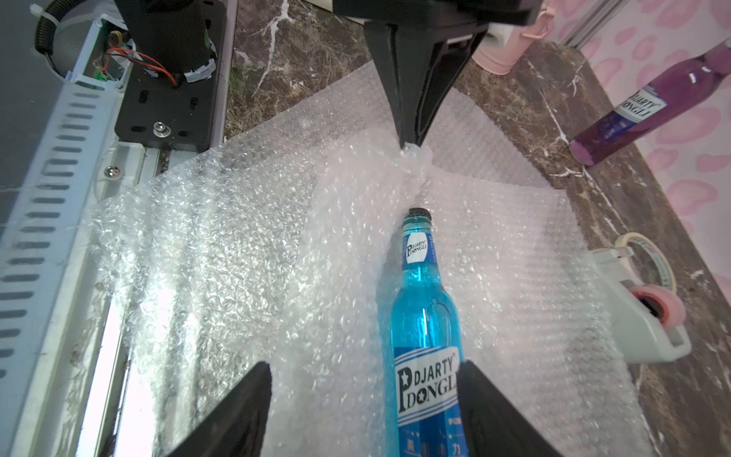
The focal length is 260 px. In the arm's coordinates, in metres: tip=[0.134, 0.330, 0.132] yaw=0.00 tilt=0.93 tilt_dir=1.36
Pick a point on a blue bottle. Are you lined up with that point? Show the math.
Blue bottle: pixel (425, 417)
Spot straight below the gripper: (322, 366)
Error right in the picture ≈ 0.063 m
Error up in the picture ≈ -0.028 m
Picture right, in the arm's axes = (cos(yaw), sin(yaw)) = (cos(0.00), sin(0.00)) = (1.000, 0.000)
Picture up, in the arm's axes = (-sin(yaw), cos(yaw)) = (0.000, 1.000)
Move = error right × picture right + error up × picture up = 0.063 × (1.000, 0.000) + (-0.028) × (0.000, 1.000) = (0.063, -0.028) m
Goal = tip + move = (0.134, 0.330) + (0.063, -0.028) = (0.197, 0.302) m
Distance to move = √(0.063² + (-0.028)²) = 0.069 m
Lined up (within 0.02 m)? 0.069 ≥ 0.02, so no
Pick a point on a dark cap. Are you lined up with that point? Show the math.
Dark cap: pixel (415, 211)
Spot straight below the gripper: (322, 366)
Error right in the picture ≈ 0.070 m
Error up in the picture ≈ 0.118 m
Picture right, in the arm's axes = (cos(yaw), sin(yaw)) = (cos(0.00), sin(0.00)) = (1.000, 0.000)
Picture up, in the arm's axes = (-sin(yaw), cos(yaw)) = (0.000, 1.000)
Move = error right × picture right + error up × picture up = 0.070 × (1.000, 0.000) + 0.118 × (0.000, 1.000) = (0.070, 0.118) m
Goal = tip + move = (0.134, 0.330) + (0.070, 0.118) = (0.204, 0.448) m
Distance to move = √(0.070² + 0.118²) = 0.137 m
Lined up (within 0.02 m)? 0.137 ≥ 0.02, so no
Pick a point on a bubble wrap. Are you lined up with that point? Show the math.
Bubble wrap: pixel (244, 250)
Spot straight below the gripper: (322, 366)
Error right in the picture ≈ -0.073 m
Error up in the picture ≈ 0.082 m
Picture right, in the arm's axes = (cos(yaw), sin(yaw)) = (cos(0.00), sin(0.00)) = (1.000, 0.000)
Picture up, in the arm's axes = (-sin(yaw), cos(yaw)) = (0.000, 1.000)
Move = error right × picture right + error up × picture up = -0.073 × (1.000, 0.000) + 0.082 × (0.000, 1.000) = (-0.073, 0.082) m
Goal = tip + move = (0.134, 0.330) + (-0.073, 0.082) = (0.061, 0.412) m
Distance to move = √((-0.073)² + 0.082²) = 0.110 m
Lined up (within 0.02 m)? 0.110 ≥ 0.02, so no
